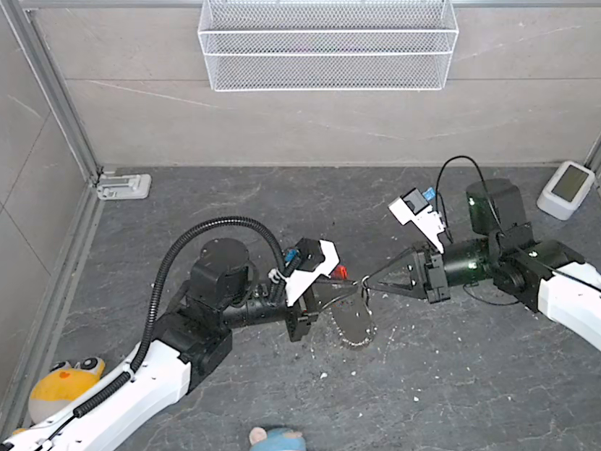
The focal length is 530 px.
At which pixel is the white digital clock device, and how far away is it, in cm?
(572, 182), 114.9 cm
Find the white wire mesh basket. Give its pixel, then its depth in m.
(413, 51), 0.899 m
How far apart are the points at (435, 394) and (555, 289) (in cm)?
39.4
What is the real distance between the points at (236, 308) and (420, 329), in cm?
45.4
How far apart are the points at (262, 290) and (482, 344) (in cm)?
49.1
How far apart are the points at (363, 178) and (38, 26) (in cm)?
72.4
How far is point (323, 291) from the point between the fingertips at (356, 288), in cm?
6.4
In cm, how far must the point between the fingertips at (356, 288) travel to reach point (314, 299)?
8.0
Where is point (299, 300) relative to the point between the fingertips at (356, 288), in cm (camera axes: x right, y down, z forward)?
-7.6, 0.4, -7.0
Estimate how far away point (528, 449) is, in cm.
84.0
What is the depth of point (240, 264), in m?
0.601
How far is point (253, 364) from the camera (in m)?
0.929
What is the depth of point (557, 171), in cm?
117.6
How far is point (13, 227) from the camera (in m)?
0.973
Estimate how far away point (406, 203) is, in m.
0.697
